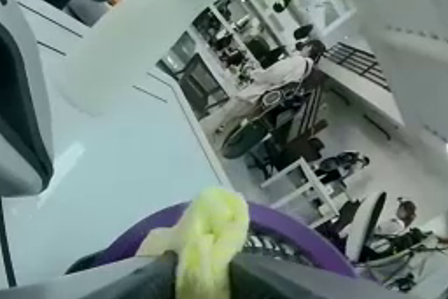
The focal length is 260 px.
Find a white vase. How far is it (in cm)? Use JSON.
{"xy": [139, 30], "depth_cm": 28.2}
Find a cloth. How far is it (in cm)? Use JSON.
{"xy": [209, 235], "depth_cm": 9.9}
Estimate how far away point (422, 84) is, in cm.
316.8
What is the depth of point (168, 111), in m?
0.571
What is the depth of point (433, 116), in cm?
336.6
